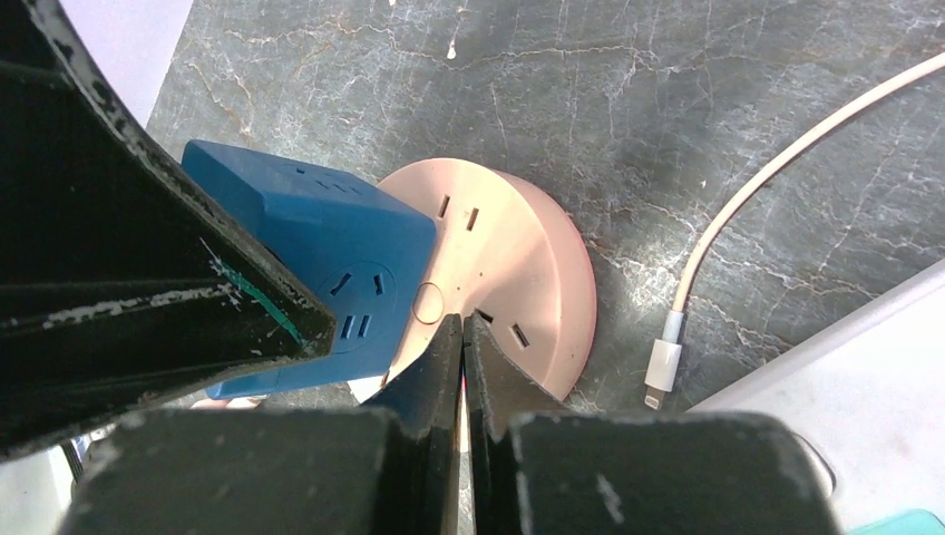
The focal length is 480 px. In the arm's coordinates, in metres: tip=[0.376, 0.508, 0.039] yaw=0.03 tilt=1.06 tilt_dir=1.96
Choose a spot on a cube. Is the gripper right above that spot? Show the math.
Cube: at (324, 251)
Spot straight below the gripper: (515, 319)
Error right in the image ≈ -0.020 m
Error up in the image ≈ 0.021 m
Image right, in the arm's axes = (cos(yaw), sin(yaw)) = (cos(0.03), sin(0.03)) = (1.000, 0.030)
Image up, in the arm's axes = (-sin(yaw), cos(yaw)) = (-0.030, 1.000)
Move = error right · image right + error up · image up = -0.020 · (1.000, 0.030) + 0.021 · (-0.030, 1.000) = (-0.021, 0.020) m
Target = tip + move = (0.376, 0.508) + (-0.021, 0.020) = (0.355, 0.528) m
Length of the move = √((-0.021)² + 0.020²) = 0.029 m
Lined up (within 0.02 m)? 0.029 ≥ 0.02, so no
